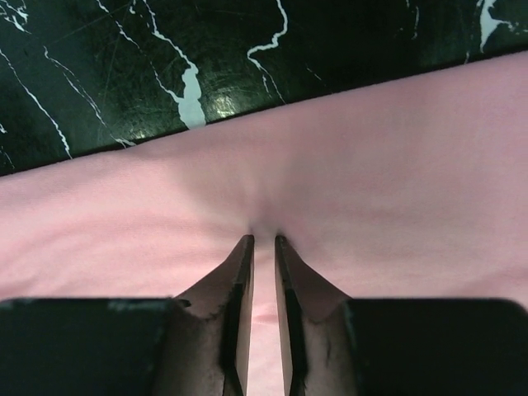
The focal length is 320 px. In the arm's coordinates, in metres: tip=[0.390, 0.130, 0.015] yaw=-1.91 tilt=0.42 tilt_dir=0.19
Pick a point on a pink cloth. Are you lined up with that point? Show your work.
Pink cloth: pixel (393, 181)
Where the gripper would land: (264, 240)
Offset right in the image ≈ 0.051 m
Offset up in the image ≈ 0.036 m
Image right, in the arm's axes = (cos(yaw), sin(yaw)) = (cos(-1.91), sin(-1.91)) = (-0.333, -0.943)
Image up, in the arm's axes = (-sin(yaw), cos(yaw)) = (0.943, -0.333)
Move = offset right × image right + offset up × image up = 0.051 × (-0.333, -0.943) + 0.036 × (0.943, -0.333) = (0.017, -0.060) m
Target = tip + move = (0.390, 0.130) + (0.017, -0.060) = (0.407, 0.070) m
Distance to move = √(0.017² + (-0.060)²) = 0.062 m
Lined up (within 0.02 m)? 0.062 ≥ 0.02, so no
